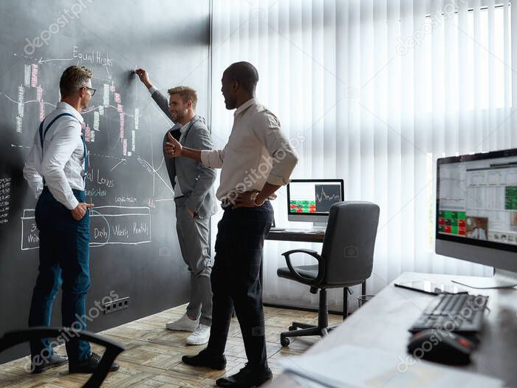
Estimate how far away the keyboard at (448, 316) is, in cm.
116.4
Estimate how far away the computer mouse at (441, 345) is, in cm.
91.3
